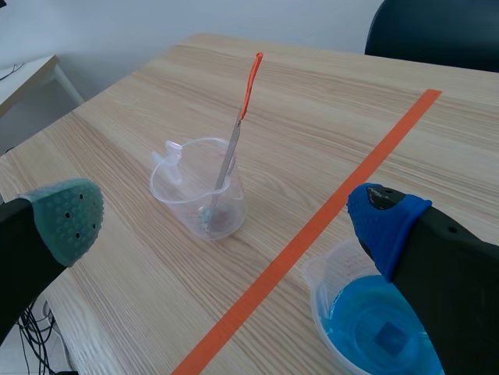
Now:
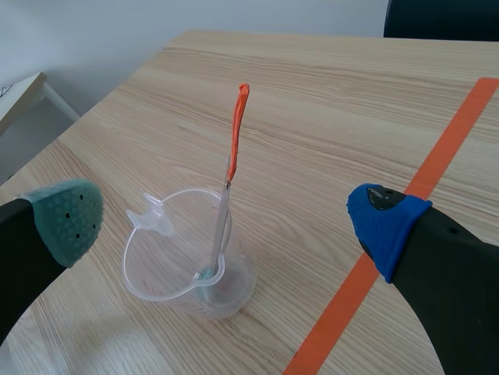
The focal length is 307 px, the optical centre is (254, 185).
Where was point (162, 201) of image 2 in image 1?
[182, 146]
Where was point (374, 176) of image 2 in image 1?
[342, 150]
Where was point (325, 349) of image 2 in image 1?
[293, 259]
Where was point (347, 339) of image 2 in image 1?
[309, 252]
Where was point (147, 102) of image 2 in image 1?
[160, 87]
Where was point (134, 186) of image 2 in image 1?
[146, 150]
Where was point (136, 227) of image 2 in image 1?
[159, 163]
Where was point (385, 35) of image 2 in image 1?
[366, 53]
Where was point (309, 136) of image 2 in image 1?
[296, 121]
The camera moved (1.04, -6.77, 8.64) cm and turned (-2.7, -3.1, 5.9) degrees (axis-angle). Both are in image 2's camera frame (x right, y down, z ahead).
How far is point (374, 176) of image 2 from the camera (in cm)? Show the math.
In image 1: (342, 150)
Lens distortion: small
Without the rotation = (342, 150) rotated by (2.7, 3.1, -5.9) degrees = (356, 125)
Shift in y = 125 - 176 = -51 px
Pixels from centre = 125 - 185 = -60 px
Depth = (focal length * move down - pixels from centre * move ahead) / shift = (307 * (-6.77) - (-60) * 8.64) / (-51) = (-2078.39 - (-518.4)) / (-51) = -1559.99 / (-51) = 30.6 cm
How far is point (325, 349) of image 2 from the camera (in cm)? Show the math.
In image 1: (293, 259)
Lens distortion: small
Without the rotation = (293, 259) rotated by (2.7, 3.1, -5.9) degrees = (316, 239)
Shift in y = 239 - 349 = -110 px
Pixels from centre = 239 - 185 = 54 px
Depth = (focal length * move down - pixels from centre * move ahead) / shift = (307 * (-6.77) - 54 * 8.64) / (-110) = (-2078.39 - 466.56) / (-110) = -2544.95 / (-110) = 23.1 cm
